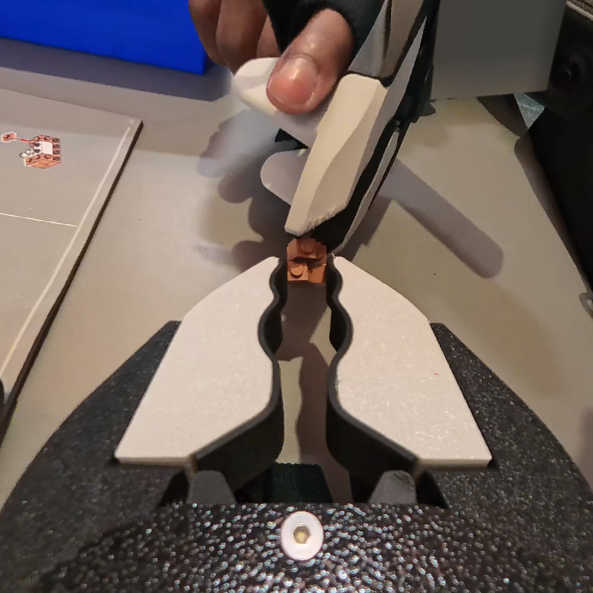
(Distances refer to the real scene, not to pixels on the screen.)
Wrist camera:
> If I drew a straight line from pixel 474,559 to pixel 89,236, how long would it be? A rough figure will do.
Roughly 20 cm
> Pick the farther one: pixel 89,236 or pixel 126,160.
Pixel 126,160
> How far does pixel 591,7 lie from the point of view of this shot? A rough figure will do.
Roughly 14 cm
